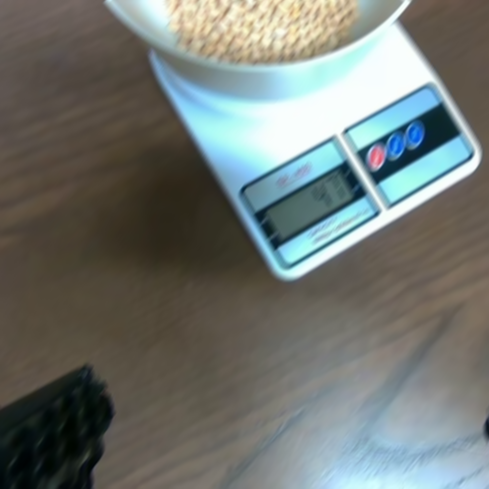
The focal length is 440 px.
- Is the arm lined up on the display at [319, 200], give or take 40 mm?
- yes
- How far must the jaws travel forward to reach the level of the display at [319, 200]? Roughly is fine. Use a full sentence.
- In the gripper's forward direction, the gap from the tips to the display at [319, 200] measures 182 mm.
